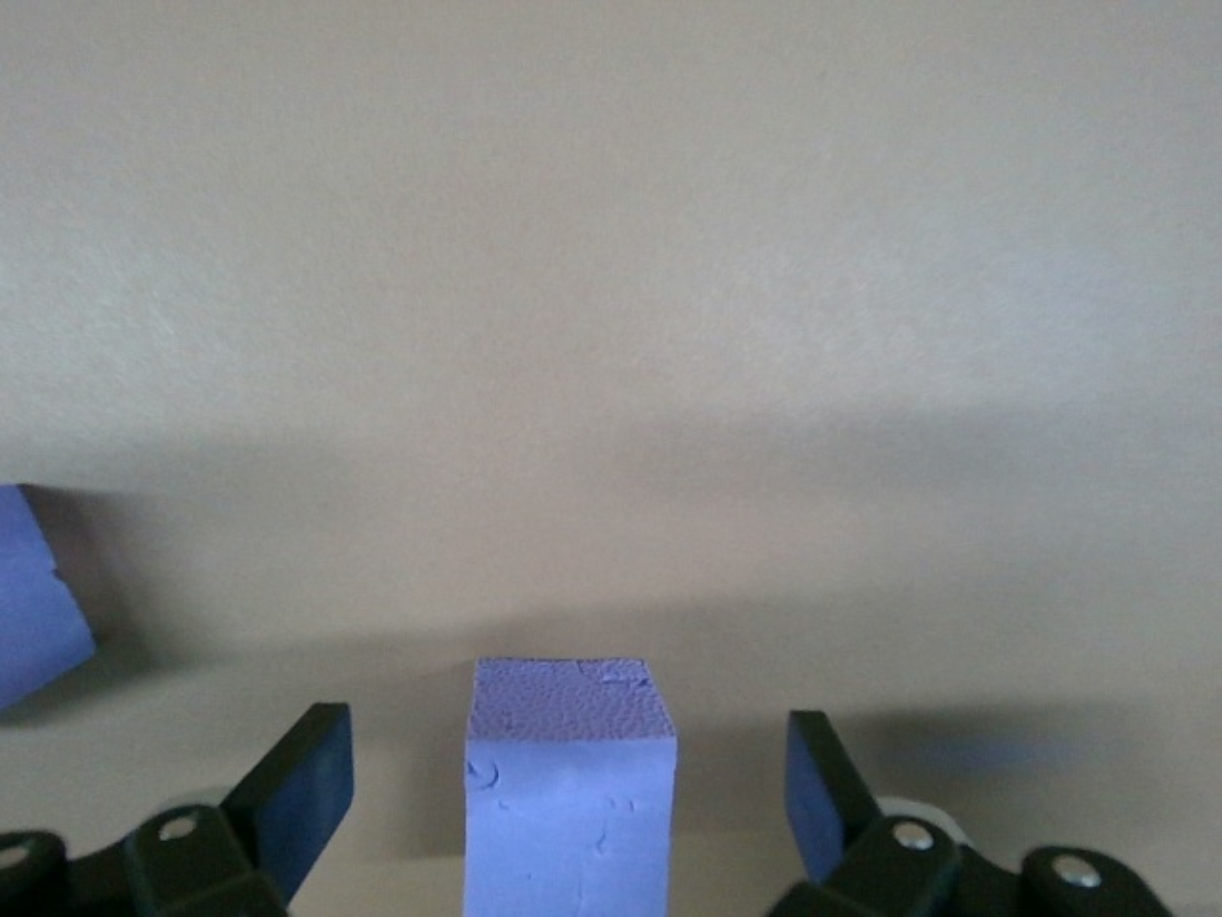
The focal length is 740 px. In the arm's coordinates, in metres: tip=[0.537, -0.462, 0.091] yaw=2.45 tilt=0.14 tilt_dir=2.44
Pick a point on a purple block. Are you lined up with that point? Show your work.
Purple block: at (569, 784)
Spot straight below the gripper: (548, 619)
Offset right in the picture ≈ 0.002 m
Offset up in the picture ≈ -0.029 m
Picture right, in the arm's axes = (cos(yaw), sin(yaw)) = (cos(2.45), sin(2.45)) = (-0.770, 0.638)
Picture up, in the arm's axes = (-sin(yaw), cos(yaw)) = (-0.638, -0.770)
Move = offset right × picture right + offset up × picture up = 0.002 × (-0.770, 0.638) + (-0.029) × (-0.638, -0.770) = (0.017, 0.024) m
Target = tip + move = (0.537, -0.462) + (0.017, 0.024) = (0.554, -0.438) m
Length of the move = √(0.017² + 0.024²) = 0.029 m
Lined up (within 0.02 m)? 0.029 ≥ 0.02, so no
